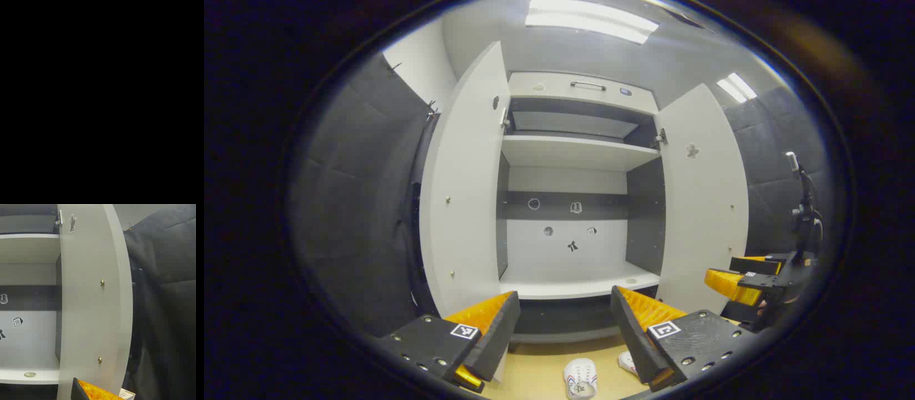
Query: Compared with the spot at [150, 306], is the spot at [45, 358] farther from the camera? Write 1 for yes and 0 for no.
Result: 0
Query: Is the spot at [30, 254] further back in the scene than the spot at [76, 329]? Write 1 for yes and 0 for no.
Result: 1
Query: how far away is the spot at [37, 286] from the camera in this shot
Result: 610 millimetres
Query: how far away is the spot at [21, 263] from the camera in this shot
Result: 586 millimetres
